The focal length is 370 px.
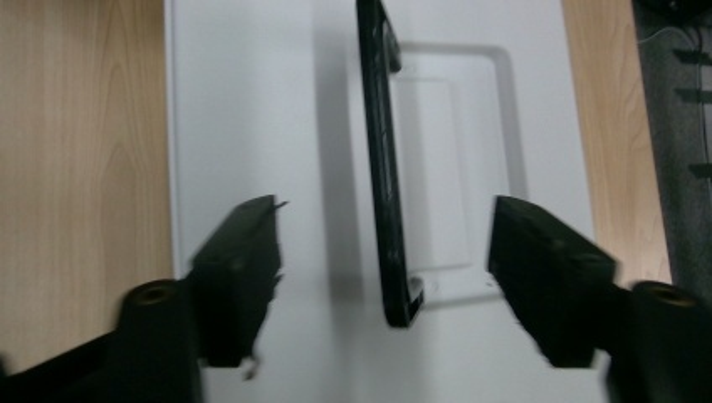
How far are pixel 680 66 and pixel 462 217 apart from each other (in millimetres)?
1545

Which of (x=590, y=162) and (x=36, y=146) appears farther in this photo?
(x=590, y=162)

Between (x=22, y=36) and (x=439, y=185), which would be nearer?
(x=439, y=185)

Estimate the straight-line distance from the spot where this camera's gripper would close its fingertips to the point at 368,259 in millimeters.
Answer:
36

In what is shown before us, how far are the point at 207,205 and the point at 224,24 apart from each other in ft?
0.239

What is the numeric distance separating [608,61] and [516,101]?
0.269 m

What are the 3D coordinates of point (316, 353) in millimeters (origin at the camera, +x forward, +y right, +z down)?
(136, -14, 57)

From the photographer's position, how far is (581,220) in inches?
6.62

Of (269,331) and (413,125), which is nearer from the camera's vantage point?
(269,331)

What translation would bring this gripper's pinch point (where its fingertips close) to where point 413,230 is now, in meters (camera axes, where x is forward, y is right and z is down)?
(0.038, 0.015, 0.006)

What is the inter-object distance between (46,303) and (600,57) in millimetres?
504

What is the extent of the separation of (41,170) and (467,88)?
28.0 centimetres

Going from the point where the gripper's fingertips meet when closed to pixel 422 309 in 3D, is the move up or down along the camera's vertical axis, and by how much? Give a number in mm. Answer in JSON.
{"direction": "down", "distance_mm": 37}

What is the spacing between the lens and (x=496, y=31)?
0.565ft

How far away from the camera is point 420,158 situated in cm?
15.7

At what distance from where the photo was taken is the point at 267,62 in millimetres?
147

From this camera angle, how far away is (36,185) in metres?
0.246

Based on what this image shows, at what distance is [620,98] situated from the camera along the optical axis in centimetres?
35.4

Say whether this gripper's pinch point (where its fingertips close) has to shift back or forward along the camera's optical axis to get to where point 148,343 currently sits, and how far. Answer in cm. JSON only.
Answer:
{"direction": "back", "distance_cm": 5.8}

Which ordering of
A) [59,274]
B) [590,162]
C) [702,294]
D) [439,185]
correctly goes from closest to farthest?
[439,185]
[59,274]
[590,162]
[702,294]

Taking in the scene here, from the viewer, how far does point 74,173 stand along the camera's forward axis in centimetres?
25.2

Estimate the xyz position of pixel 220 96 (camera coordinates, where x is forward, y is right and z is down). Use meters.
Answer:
(0.141, -0.052, -0.040)

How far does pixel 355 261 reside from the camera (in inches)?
5.64

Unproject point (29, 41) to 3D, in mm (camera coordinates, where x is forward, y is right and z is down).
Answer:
(254, -227, -112)

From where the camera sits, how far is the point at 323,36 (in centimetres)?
15.4

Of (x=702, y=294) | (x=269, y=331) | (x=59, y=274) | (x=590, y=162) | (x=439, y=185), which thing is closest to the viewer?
(x=269, y=331)

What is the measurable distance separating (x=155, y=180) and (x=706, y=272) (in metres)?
1.554
